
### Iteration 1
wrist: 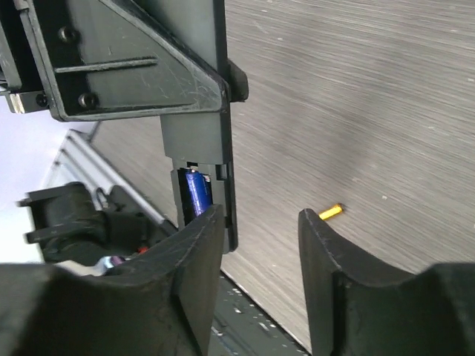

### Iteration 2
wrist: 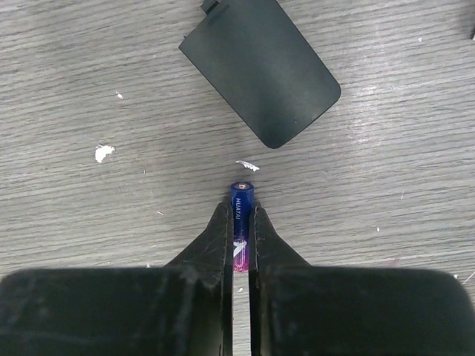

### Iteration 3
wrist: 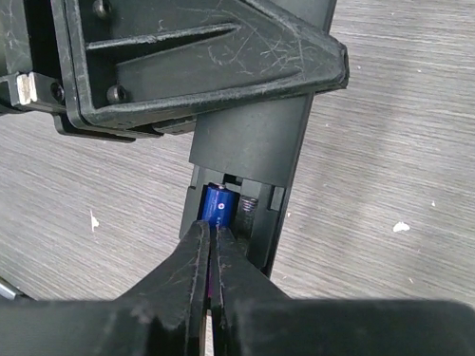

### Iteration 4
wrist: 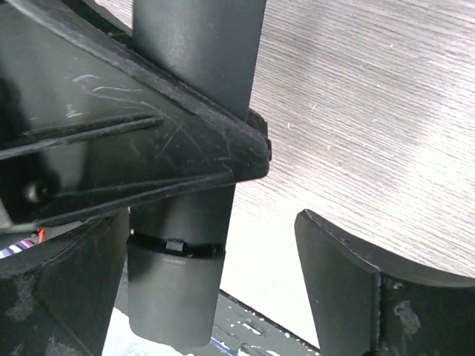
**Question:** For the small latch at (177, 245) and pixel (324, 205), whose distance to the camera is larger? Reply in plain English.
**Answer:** Probably pixel (324, 205).

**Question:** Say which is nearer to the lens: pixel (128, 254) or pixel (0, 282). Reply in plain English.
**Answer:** It looks like pixel (0, 282) is nearer.

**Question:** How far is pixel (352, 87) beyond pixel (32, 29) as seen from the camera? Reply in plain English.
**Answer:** 0.151 metres behind.

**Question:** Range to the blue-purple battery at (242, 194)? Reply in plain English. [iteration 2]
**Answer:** Somewhere near 0.138 metres.

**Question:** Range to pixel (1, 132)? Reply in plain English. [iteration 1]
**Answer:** Depth: 0.603 metres.

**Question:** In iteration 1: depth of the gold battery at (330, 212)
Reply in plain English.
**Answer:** That's 0.319 metres.

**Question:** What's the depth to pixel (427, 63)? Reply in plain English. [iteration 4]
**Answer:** It's roughly 0.214 metres from the lens.

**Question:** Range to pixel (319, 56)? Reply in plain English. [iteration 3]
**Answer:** Pixel (319, 56) sits about 0.127 metres away.

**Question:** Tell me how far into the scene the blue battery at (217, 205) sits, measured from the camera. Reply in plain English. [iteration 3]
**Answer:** The blue battery at (217, 205) sits about 0.143 metres away.

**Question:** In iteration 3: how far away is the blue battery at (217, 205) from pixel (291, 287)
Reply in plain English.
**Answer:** I'd say 0.196 metres.

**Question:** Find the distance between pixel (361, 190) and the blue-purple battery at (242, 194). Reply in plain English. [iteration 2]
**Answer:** That's roughly 0.055 metres.

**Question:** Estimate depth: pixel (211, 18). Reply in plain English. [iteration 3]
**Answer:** 0.134 metres from the camera.

